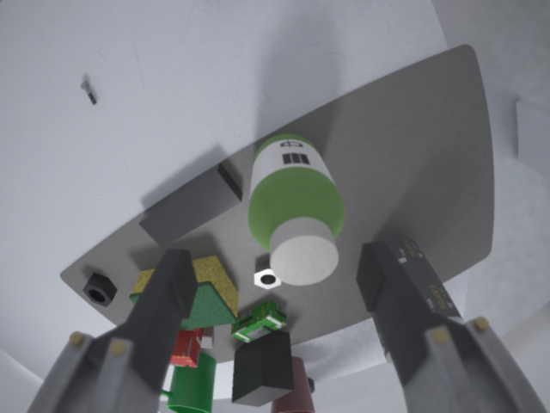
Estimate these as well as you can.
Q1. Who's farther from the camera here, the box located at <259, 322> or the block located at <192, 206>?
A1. The box

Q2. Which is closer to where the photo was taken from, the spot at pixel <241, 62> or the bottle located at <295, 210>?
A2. The bottle located at <295, 210>

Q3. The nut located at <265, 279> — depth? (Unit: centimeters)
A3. 26 cm

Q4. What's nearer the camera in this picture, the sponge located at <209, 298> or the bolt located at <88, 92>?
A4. The bolt

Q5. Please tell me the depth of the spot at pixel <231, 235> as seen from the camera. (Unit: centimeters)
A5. 24 cm

